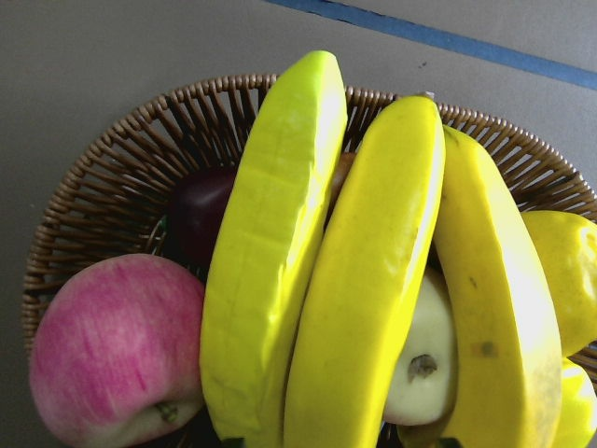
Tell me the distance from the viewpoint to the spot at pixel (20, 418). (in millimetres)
249 mm
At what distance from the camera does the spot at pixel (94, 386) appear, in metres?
0.161 m
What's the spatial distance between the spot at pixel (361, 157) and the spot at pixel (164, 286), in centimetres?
9.8 cm
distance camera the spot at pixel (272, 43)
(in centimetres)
24.6 cm
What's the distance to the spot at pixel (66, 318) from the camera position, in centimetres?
17.0 cm
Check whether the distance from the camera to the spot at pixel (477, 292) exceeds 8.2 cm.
yes
